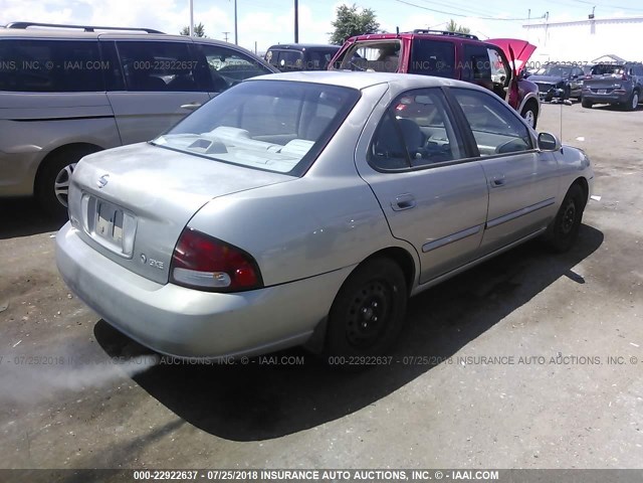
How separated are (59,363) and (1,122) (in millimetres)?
2837

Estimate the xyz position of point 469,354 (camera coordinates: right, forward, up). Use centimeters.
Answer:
(91, 339, -69)

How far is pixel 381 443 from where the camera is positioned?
2.60 metres

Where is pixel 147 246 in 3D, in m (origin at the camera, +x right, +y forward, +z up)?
(-0.80, 2.53, -0.02)

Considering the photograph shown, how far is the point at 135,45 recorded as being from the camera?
5.78m

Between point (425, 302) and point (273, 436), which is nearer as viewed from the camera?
point (273, 436)

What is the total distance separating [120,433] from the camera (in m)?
2.61

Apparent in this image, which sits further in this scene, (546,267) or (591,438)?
(546,267)

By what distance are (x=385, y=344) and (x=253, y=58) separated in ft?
14.8

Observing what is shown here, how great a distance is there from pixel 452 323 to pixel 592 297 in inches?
51.3

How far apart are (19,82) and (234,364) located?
12.1 ft

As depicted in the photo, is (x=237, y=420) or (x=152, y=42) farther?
(x=152, y=42)

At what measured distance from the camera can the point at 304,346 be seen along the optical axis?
2.87 meters

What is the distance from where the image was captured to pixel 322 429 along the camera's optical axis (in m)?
2.68

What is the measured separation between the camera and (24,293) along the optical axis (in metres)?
3.98

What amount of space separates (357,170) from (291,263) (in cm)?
69

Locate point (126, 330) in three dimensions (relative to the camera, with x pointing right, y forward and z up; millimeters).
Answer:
(-929, 2629, -423)

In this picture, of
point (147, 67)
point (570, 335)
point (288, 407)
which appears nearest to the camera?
point (288, 407)

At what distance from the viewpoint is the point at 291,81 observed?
3516mm

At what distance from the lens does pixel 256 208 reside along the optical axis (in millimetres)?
2449

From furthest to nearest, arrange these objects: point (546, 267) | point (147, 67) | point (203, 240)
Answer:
point (147, 67) > point (546, 267) > point (203, 240)

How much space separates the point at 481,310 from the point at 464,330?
36cm

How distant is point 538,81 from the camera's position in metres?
22.6
